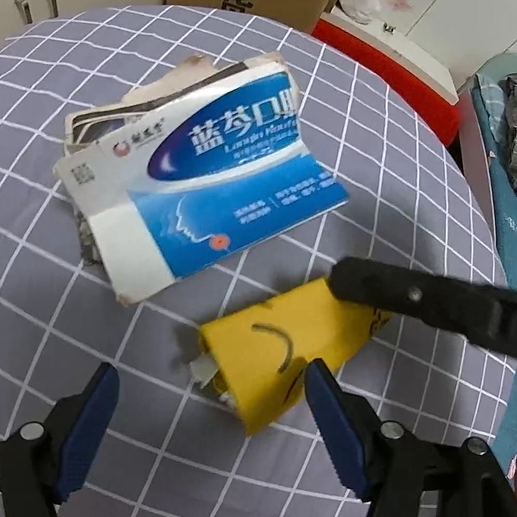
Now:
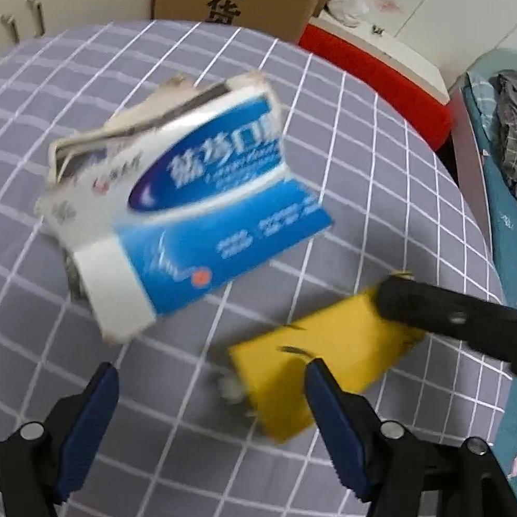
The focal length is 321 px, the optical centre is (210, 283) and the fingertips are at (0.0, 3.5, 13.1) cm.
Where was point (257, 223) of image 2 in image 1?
[274, 194]
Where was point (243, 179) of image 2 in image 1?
[260, 152]
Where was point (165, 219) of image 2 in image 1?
[182, 188]
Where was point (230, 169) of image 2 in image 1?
[249, 141]
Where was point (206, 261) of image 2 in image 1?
[224, 228]
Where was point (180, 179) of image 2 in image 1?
[200, 146]
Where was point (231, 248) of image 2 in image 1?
[249, 216]
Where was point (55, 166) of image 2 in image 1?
[72, 134]
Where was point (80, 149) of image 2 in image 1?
[98, 119]
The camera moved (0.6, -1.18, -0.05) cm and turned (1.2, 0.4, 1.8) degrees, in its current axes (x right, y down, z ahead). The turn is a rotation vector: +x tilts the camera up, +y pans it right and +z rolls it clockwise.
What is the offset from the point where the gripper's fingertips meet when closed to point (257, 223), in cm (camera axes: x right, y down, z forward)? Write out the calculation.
Match in image 1: (274, 194)
Lens distortion: too large to triangulate
Estimated depth ~ 14.6 cm
Right of the camera = (x - centre x) * depth / focal length = (257 - 210) * 14.6 / 321 = 2.1 cm
Down from the camera = (y - centre y) * depth / focal length = (223 - 283) * 14.6 / 321 = -2.7 cm
From the fingertips = (right, down, depth) - fingertips = (2.1, -2.7, 14.6) - (0.0, 3.5, 13.1) = (2.1, -6.2, 1.5) cm
Between the fingers? no
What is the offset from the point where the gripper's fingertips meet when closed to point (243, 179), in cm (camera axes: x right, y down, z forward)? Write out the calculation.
Match in image 1: (260, 152)
Lens distortion: too large to triangulate
Estimated depth ~ 14.9 cm
Right of the camera ~ 1.6 cm
Down from the camera ~ -5.1 cm
From the fingertips = (right, down, depth) - fingertips = (1.6, -5.1, 14.9) - (0.0, 3.5, 13.1) = (1.6, -8.6, 1.8) cm
Between the fingers? no
